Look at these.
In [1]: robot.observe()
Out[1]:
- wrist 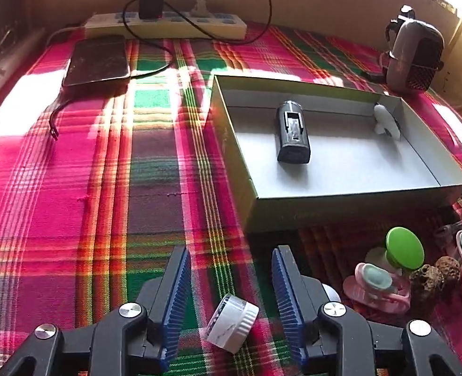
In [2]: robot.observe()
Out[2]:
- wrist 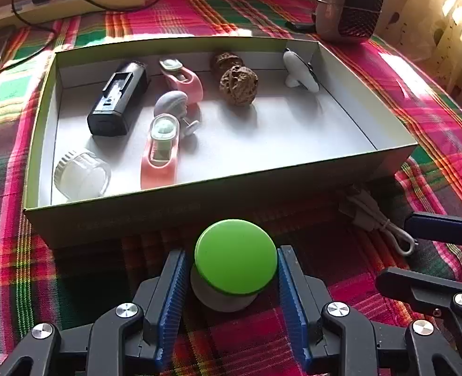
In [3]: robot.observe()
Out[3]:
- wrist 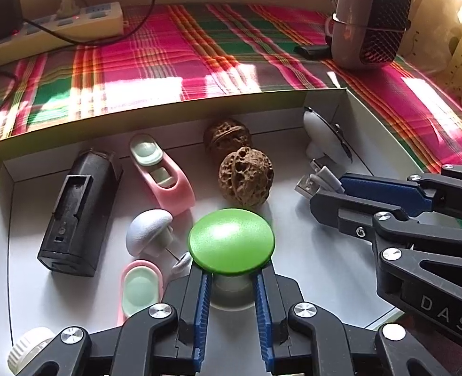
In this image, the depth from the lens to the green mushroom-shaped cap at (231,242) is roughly eleven centimetres.
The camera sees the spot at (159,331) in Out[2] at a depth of seven centimetres.
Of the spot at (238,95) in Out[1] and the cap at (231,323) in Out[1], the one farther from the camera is the spot at (238,95) in Out[1].
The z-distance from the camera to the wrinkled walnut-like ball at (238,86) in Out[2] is twenty centimetres.
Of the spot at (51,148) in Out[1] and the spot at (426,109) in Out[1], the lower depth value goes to the spot at (51,148) in Out[1].
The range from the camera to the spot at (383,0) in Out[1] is fifty centimetres.
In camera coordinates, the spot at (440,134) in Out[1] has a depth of thirty-five centimetres.
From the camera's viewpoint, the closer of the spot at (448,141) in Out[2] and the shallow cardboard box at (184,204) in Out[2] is the shallow cardboard box at (184,204) in Out[2].
